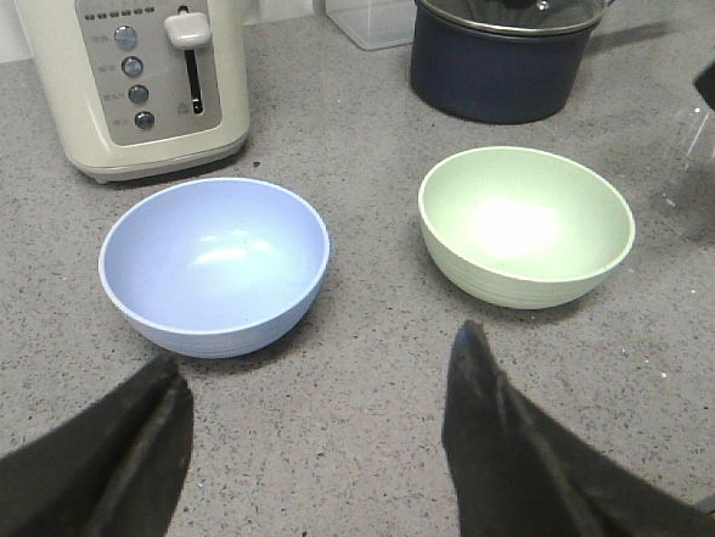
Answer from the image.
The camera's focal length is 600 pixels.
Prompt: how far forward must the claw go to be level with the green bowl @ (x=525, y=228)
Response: 12.7 inches

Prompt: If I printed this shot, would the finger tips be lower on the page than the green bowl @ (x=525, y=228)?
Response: Yes

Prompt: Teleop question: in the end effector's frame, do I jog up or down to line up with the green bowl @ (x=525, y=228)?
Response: Down

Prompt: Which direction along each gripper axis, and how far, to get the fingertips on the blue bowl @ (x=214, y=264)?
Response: 2.9 inches left, 2.7 inches down, 11.2 inches forward

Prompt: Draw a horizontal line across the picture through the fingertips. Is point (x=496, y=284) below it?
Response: No

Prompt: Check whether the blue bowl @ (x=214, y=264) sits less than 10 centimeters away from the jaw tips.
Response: No

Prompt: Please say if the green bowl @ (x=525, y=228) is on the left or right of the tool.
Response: Right

